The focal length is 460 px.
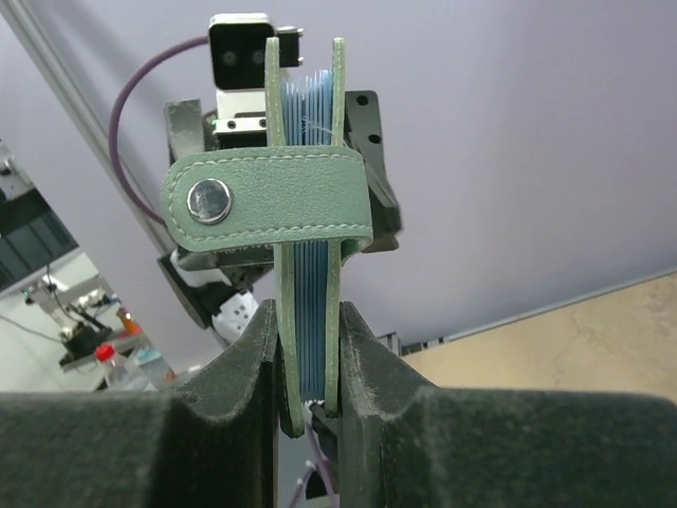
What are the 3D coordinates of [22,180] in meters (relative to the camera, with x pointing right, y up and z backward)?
(-0.744, 0.173, -1.036)

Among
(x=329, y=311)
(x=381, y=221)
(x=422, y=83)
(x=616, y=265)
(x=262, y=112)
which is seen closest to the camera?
(x=329, y=311)

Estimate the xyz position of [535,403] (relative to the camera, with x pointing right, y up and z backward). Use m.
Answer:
(0.015, -0.011, -0.035)

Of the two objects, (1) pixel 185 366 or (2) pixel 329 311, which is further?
(1) pixel 185 366

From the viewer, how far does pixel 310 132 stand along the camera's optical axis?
0.124m

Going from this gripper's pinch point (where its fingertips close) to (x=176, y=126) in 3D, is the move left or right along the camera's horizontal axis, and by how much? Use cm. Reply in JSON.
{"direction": "left", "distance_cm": 8.3}

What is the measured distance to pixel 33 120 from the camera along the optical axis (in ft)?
2.891

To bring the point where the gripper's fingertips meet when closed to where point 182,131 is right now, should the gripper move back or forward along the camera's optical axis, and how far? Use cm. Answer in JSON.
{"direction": "forward", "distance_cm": 10.7}

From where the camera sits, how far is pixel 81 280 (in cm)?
116.5

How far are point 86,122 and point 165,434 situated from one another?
0.803 meters

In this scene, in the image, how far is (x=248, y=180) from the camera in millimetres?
95

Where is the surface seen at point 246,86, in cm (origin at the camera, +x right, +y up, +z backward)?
(-6.1, 11.0, -30.1)

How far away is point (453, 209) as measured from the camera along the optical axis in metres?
0.755

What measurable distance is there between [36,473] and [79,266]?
133.3 centimetres

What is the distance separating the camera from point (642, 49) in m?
0.633

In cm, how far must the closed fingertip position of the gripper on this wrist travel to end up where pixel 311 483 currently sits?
58.3

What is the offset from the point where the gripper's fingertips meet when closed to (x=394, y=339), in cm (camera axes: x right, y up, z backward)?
(11.0, -13.9, -69.9)

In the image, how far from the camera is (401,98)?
2.241 feet

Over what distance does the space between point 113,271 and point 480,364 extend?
0.798m

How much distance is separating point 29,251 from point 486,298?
3.131 m

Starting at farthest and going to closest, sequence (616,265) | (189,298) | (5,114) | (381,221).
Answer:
(5,114) → (616,265) → (189,298) → (381,221)

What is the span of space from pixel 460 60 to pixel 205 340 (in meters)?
0.794

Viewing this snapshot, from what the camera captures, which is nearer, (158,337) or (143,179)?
(143,179)

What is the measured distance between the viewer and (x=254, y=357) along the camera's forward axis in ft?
0.308

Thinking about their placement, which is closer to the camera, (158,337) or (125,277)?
(125,277)

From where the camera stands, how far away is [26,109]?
0.873 m
